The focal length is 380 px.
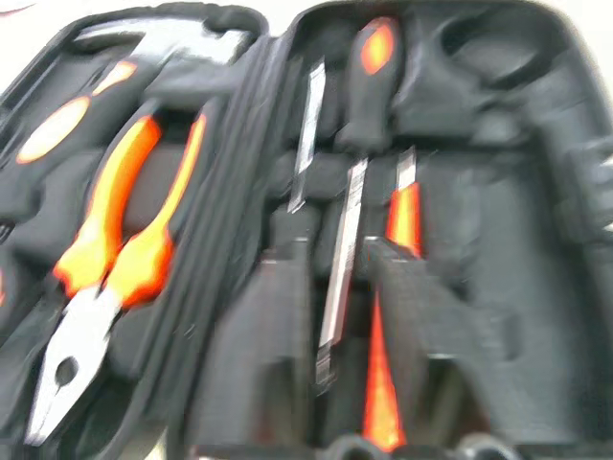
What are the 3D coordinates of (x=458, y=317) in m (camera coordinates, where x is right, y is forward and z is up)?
(0.026, 0.066, -0.015)

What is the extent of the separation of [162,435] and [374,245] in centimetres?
8.2

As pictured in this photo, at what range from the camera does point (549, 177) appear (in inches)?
5.79

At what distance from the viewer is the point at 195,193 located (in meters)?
0.15

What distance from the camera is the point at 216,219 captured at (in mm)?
141

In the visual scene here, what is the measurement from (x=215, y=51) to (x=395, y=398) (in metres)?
0.20

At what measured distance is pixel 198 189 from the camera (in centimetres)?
15.0

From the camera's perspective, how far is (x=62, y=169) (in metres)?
0.17

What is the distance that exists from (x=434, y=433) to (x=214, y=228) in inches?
3.94

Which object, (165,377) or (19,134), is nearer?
(165,377)

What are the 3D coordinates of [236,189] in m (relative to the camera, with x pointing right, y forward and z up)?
(-0.027, 0.147, 0.016)

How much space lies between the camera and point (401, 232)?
13.7cm

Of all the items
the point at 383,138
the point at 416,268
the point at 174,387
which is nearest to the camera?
the point at 416,268

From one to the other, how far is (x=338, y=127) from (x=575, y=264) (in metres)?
0.11

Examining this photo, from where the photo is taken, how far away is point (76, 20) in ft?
0.77

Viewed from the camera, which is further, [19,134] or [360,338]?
[19,134]

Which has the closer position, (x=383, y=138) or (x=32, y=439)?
(x=32, y=439)

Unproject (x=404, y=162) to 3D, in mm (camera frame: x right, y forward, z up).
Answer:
(40, 156, 28)

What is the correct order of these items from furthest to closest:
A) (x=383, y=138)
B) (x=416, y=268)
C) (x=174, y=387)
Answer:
(x=383, y=138), (x=174, y=387), (x=416, y=268)

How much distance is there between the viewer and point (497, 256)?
140 mm

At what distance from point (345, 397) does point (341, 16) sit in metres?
0.18

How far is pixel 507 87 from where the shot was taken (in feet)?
0.57
